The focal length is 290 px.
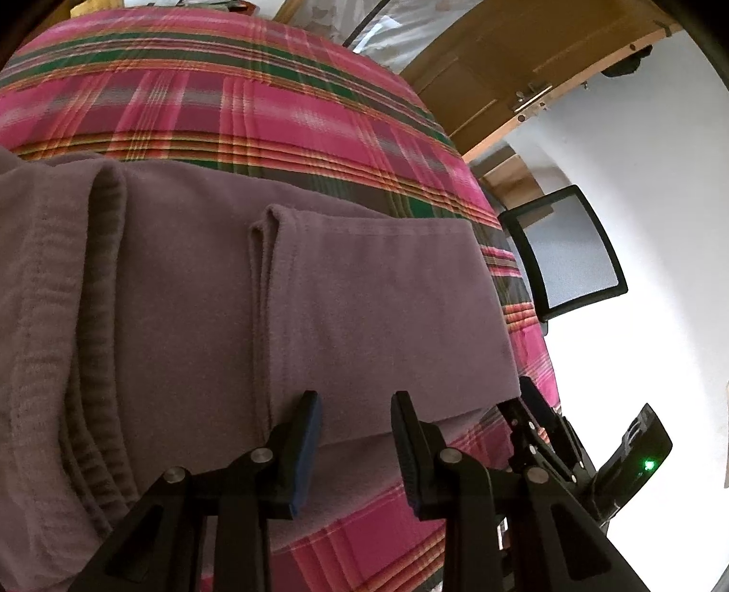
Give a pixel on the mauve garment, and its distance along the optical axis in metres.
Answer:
[370, 294], 0.148 metres

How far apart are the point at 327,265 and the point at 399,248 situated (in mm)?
49

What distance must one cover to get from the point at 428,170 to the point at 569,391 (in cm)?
94.2

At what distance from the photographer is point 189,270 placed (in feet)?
0.348

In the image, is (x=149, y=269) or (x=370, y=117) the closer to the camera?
(x=149, y=269)

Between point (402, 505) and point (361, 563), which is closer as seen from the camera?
point (361, 563)

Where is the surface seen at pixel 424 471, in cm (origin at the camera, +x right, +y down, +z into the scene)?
(1.7, 4.7, 6.8)

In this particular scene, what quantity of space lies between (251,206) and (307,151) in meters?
0.101

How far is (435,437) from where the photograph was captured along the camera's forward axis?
84 mm

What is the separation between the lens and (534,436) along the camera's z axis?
0.532ft

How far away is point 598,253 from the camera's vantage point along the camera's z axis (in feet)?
2.322

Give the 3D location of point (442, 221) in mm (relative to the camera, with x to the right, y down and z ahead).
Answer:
(53, -52, 193)

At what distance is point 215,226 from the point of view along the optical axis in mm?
119

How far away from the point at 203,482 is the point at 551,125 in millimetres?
1418

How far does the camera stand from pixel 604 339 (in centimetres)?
73.0

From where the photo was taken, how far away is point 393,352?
5.76 inches

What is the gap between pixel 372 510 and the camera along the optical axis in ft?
0.399
